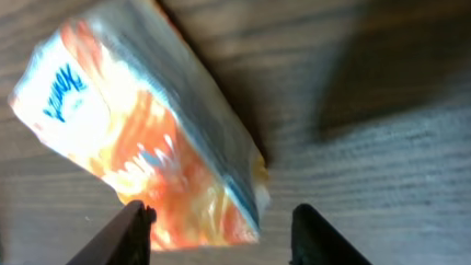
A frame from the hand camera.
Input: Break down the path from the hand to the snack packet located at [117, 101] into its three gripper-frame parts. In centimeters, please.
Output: Left: 2.7 centimetres, up: 3.3 centimetres, forward: 0.5 centimetres.
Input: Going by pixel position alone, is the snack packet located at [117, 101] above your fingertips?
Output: Yes.
